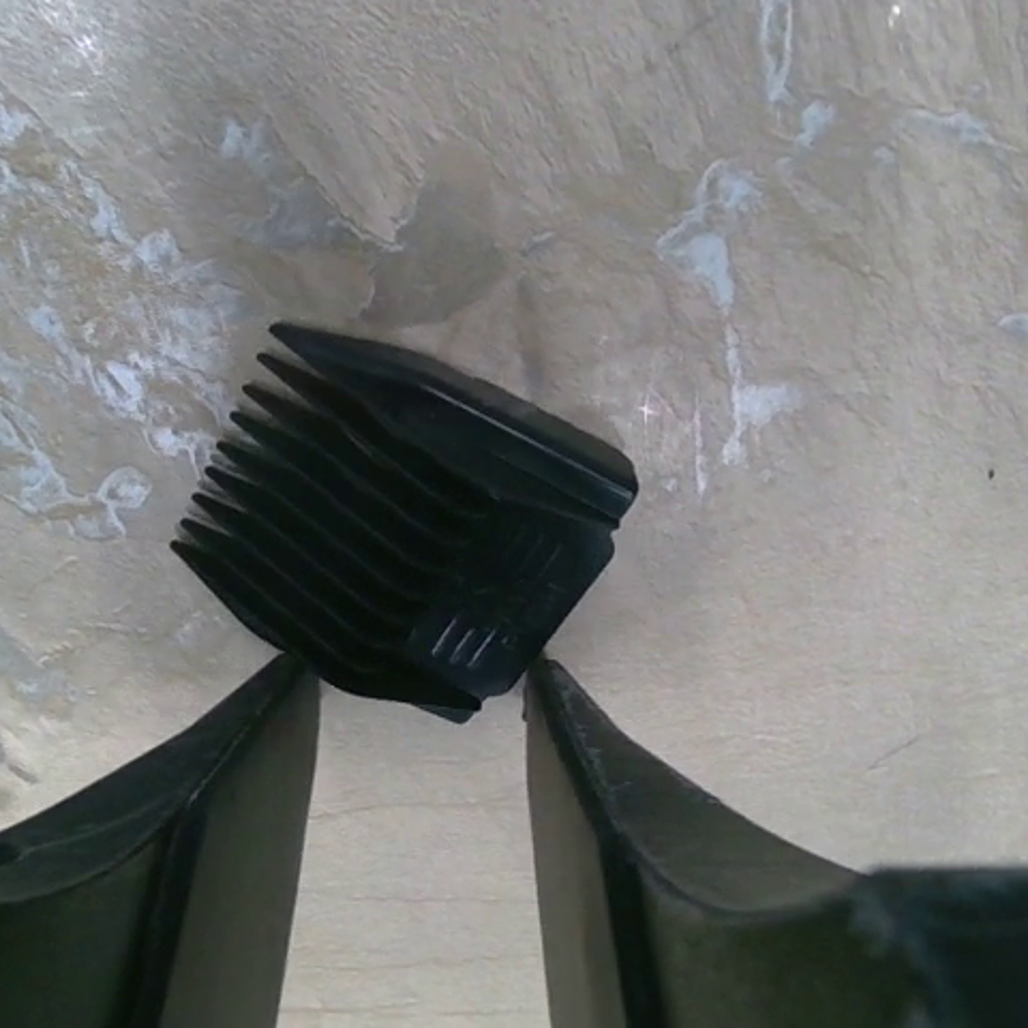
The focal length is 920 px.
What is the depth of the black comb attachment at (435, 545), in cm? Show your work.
True size ≈ 5.5 cm
Opposite edges: (218, 443), (571, 610)
Apparent size = √((571 - 218)² + (610 - 443)²) = 391 px
Depth = focal length · true size / apparent size = 920 · 5.5 / 391 = 12.9 cm
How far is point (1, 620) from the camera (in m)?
0.142
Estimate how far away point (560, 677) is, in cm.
12.8
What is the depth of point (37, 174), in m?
0.108
